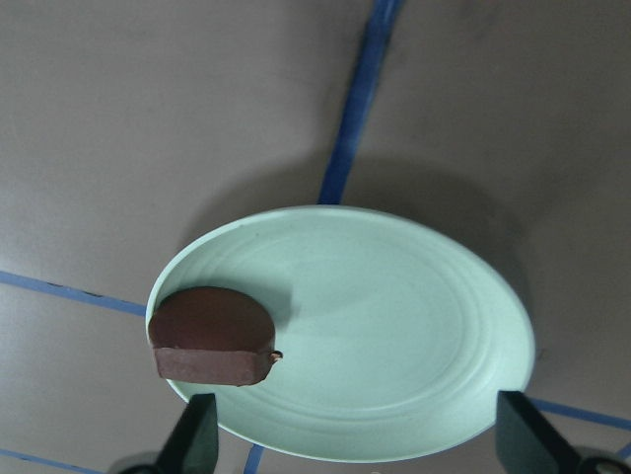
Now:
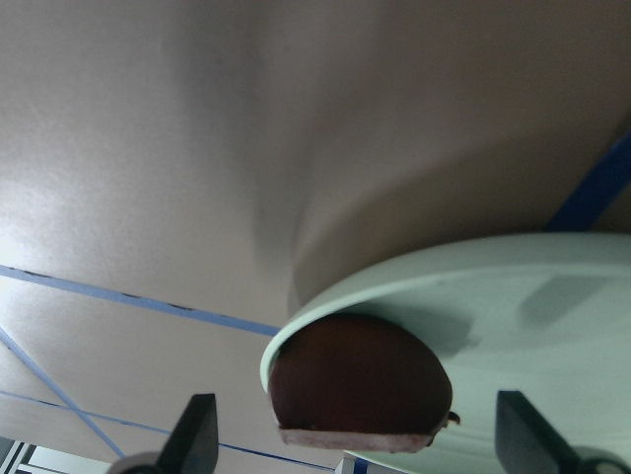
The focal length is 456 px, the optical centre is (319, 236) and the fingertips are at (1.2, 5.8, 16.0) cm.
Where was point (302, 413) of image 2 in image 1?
[169, 339]
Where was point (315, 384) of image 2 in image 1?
[180, 321]
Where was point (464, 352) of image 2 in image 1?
[294, 319]
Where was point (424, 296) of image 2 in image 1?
[255, 267]
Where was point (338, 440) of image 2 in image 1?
[196, 365]
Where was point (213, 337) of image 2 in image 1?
[116, 326]
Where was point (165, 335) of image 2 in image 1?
[77, 327]
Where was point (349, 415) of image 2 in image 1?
[202, 339]
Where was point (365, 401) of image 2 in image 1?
[213, 330]
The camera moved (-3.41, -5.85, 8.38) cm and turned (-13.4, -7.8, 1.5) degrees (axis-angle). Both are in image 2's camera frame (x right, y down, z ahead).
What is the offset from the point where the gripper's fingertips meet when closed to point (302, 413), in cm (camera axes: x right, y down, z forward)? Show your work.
Match in image 1: (169, 339)
Lens distortion: small
Without the rotation = (169, 339) rotated by (13.4, 7.8, -1.5) degrees = (239, 232)
Shift in y = 232 - 413 = -181 px
Pixels from centre = 232 - 236 = -4 px
Depth = (focal length * move down - pixels from centre * move ahead) / shift = (456 * (-5.85) - (-4) * 8.38) / (-181) = (-2667.6 - (-33.52)) / (-181) = -2634.08 / (-181) = 14.6 cm
Right of the camera = (x - centre x) * depth / focal length = (302 - 319) * 14.6 / 456 = -0.5 cm
Down from the camera = (y - centre y) * depth / focal length = (413 - 236) * 14.6 / 456 = 5.7 cm
Offset = (right, down, depth) - fingertips = (-0.5, 5.7, 14.6) - (1.2, 5.8, 16.0) = (-1.7, -0.1, -1.4) cm
Would closing now pinch that exact spot? yes
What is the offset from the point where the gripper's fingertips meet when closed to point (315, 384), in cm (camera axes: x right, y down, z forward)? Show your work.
Match in image 1: (180, 321)
Lens distortion: small
Without the rotation = (180, 321) rotated by (13.4, 7.8, -1.5) degrees = (248, 215)
Shift in y = 215 - 384 = -169 px
Pixels from centre = 215 - 236 = -21 px
Depth = (focal length * move down - pixels from centre * move ahead) / shift = (456 * (-5.85) - (-21) * 8.38) / (-169) = (-2667.6 - (-175.98)) / (-169) = -2491.62 / (-169) = 14.7 cm
Right of the camera = (x - centre x) * depth / focal length = (315 - 319) * 14.7 / 456 = -0.1 cm
Down from the camera = (y - centre y) * depth / focal length = (384 - 236) * 14.7 / 456 = 4.8 cm
Offset = (right, down, depth) - fingertips = (-0.1, 4.8, 14.7) - (1.2, 5.8, 16.0) = (-1.3, -1.0, -1.3) cm
Would closing now pinch that exact spot? maybe
